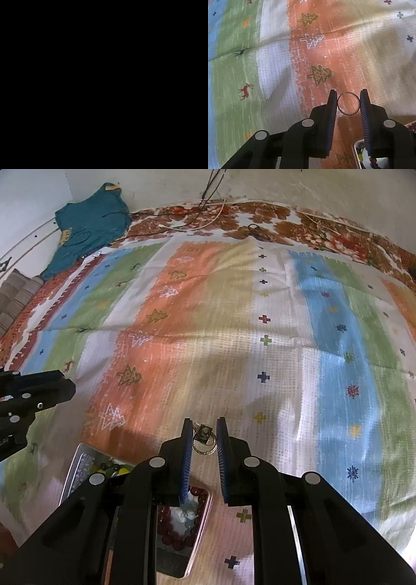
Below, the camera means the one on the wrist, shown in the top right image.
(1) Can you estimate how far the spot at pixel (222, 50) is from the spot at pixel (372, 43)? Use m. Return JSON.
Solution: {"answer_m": 0.317}
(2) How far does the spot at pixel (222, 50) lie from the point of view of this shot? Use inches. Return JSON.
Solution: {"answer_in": 11.7}
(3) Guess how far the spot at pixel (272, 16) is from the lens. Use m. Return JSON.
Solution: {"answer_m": 0.309}
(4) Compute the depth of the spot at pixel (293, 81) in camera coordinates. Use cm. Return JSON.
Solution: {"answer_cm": 25.2}
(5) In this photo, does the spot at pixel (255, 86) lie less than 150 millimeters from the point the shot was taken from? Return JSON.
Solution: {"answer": false}
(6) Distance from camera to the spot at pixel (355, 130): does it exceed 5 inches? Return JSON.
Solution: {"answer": true}
